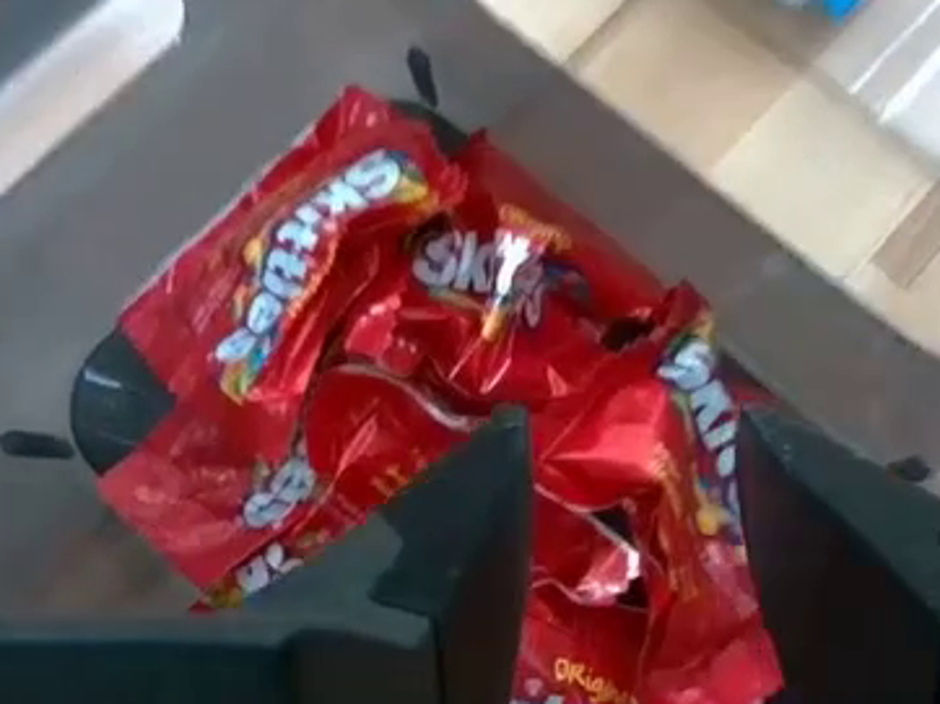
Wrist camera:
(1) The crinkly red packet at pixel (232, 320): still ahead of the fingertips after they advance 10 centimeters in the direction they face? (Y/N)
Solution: N.
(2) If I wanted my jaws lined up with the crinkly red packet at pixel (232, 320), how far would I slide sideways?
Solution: 8.1 centimeters left.
